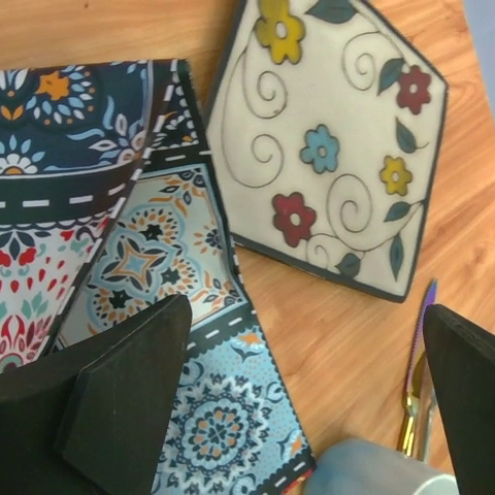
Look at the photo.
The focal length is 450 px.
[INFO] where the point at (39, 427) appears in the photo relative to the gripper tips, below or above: below
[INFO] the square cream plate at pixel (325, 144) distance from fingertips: 201 millimetres
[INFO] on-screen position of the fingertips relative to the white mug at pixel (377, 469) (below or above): above
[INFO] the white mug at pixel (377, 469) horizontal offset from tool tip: right 48 millimetres
